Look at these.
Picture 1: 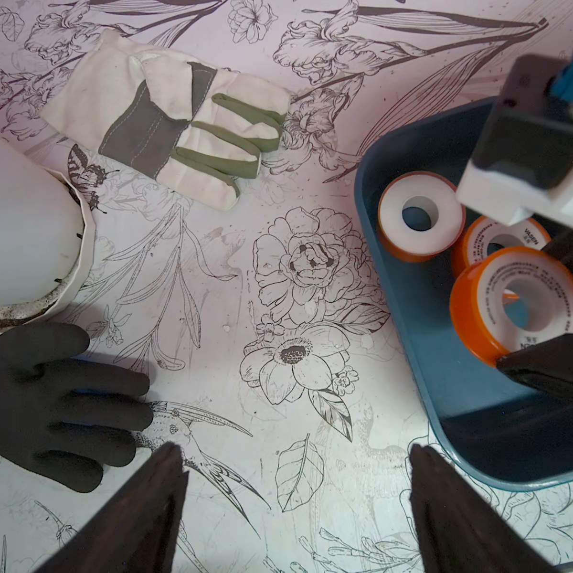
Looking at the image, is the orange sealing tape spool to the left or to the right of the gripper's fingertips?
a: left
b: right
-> b: right
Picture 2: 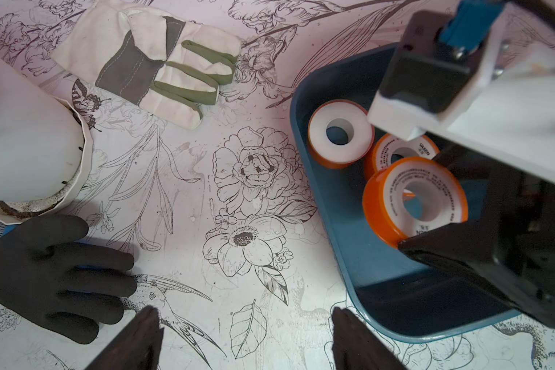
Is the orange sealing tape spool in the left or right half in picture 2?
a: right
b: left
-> a: right
